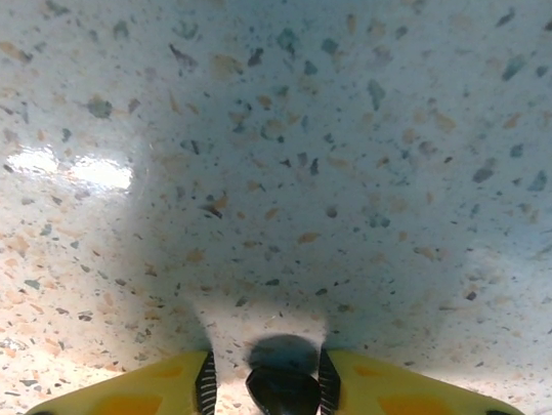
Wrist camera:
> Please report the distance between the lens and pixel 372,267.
7.7 cm.
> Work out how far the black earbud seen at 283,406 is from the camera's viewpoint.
8.3 cm.
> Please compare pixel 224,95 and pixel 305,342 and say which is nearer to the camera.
Pixel 224,95.
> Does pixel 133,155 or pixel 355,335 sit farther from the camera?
Pixel 355,335.
